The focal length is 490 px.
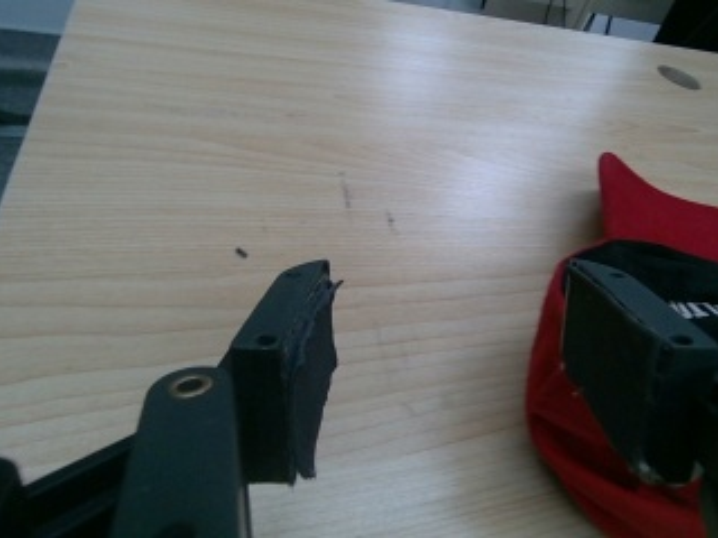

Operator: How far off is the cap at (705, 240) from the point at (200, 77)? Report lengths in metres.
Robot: 0.325 m
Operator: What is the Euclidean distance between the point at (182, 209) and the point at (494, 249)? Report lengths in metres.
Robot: 0.155 m
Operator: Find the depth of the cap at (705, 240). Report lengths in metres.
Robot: 0.278 m
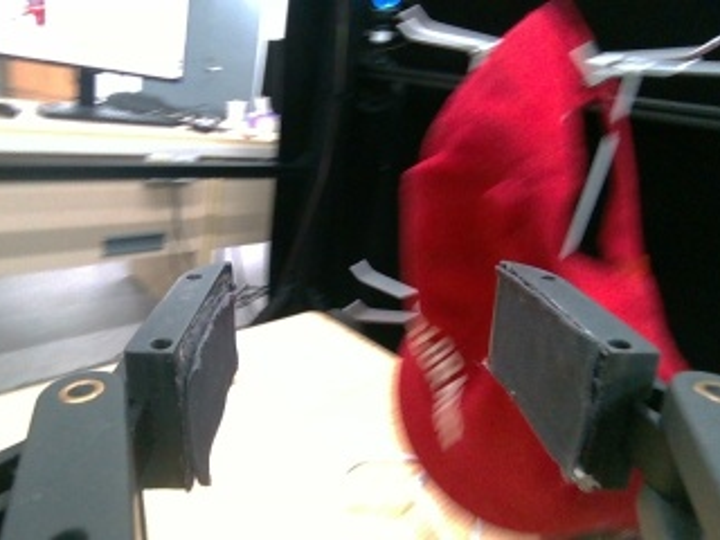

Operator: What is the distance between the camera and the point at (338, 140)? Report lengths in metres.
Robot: 1.550 m
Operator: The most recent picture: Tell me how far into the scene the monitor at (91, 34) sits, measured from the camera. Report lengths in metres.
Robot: 1.541 m
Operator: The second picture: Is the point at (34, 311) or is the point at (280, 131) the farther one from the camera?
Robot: the point at (34, 311)
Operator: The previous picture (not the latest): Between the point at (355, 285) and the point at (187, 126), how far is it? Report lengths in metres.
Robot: 0.137 m
